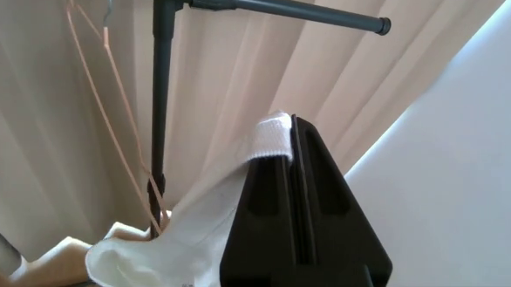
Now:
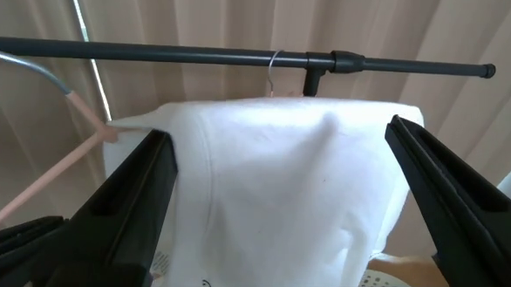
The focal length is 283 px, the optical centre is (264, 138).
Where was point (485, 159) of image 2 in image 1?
[369, 116]
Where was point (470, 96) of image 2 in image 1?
[363, 54]
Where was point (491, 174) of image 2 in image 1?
[372, 130]
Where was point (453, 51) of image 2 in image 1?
[352, 3]
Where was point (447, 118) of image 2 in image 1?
[341, 75]
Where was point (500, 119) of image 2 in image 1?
[385, 79]
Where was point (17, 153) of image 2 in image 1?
out of view
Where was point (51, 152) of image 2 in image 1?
out of view
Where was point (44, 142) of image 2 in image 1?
out of view
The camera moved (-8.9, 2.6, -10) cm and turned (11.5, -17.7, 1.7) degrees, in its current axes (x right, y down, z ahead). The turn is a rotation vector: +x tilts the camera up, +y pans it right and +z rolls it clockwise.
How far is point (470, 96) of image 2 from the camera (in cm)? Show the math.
In image 1: (363, 54)
Lens distortion: small
Corrected for the turn = (363, 54) rotated by (-11.5, 17.7, -1.7) degrees = (468, 100)
Shift in y = 100 − 96 = 4 px, too small to triangulate
Depth ≈ 88.1 cm
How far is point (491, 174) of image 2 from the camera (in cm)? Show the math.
In image 1: (372, 130)
Lens distortion: too large to triangulate
Depth ≈ 114.9 cm
